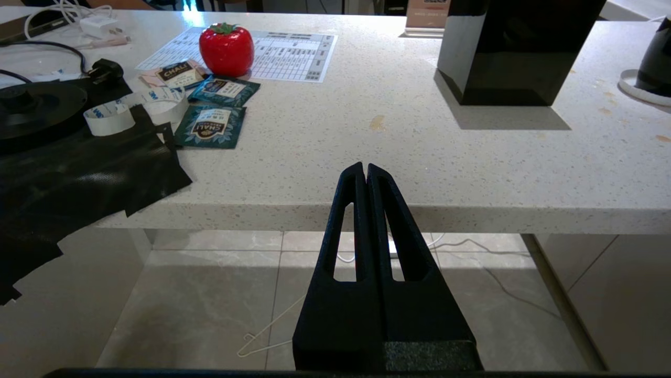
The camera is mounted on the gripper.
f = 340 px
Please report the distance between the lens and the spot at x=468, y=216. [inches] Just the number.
13.0
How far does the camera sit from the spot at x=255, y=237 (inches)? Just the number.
58.0
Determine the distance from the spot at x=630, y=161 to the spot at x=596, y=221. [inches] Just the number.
4.2
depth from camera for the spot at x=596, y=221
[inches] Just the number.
13.4
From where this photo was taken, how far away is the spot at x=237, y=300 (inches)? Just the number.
50.5
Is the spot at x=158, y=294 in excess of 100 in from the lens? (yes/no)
no
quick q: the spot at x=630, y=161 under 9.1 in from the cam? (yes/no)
no
